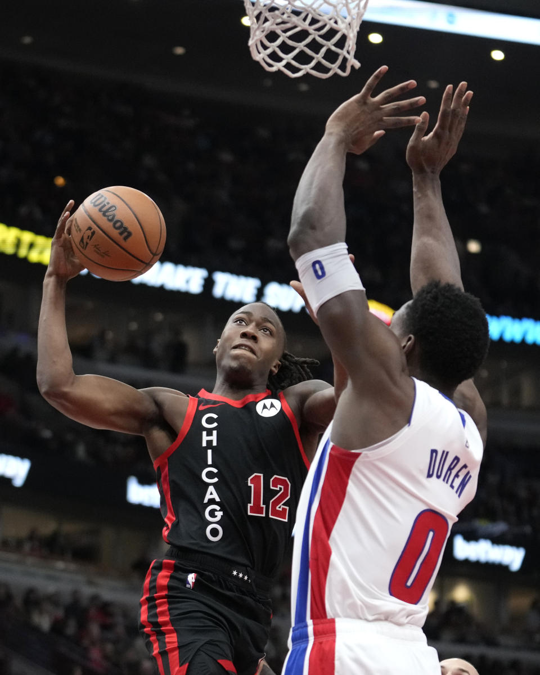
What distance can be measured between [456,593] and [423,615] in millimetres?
18577

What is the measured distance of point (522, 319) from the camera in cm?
1983

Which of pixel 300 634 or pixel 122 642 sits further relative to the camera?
pixel 122 642

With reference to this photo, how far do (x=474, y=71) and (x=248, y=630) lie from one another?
635 inches

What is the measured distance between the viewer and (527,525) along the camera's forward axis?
1817 cm

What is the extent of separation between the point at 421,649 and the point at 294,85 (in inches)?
734

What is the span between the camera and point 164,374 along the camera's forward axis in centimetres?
1858

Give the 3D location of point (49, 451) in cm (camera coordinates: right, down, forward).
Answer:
(-376, 194, 1623)

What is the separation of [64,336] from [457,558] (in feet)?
49.5

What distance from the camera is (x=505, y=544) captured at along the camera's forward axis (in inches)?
709

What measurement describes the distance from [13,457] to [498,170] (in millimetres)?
12836

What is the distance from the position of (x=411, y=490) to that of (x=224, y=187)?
59.4 feet

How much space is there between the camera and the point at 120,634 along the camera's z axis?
14.1m

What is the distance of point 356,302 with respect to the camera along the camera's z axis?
2.55 m

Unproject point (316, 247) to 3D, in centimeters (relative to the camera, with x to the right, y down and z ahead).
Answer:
(13, -25, 263)

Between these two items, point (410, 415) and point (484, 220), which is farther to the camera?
point (484, 220)

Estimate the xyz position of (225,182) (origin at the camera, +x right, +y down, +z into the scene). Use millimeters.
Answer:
(-945, -3317, 20359)

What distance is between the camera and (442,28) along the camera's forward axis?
14672 millimetres

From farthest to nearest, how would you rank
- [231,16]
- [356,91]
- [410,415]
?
[356,91] > [231,16] > [410,415]

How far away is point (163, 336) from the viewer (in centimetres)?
2016

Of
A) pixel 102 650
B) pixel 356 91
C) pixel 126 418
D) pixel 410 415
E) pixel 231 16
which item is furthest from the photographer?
pixel 356 91

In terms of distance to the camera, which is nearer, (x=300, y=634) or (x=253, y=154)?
(x=300, y=634)

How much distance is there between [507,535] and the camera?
18.1 m
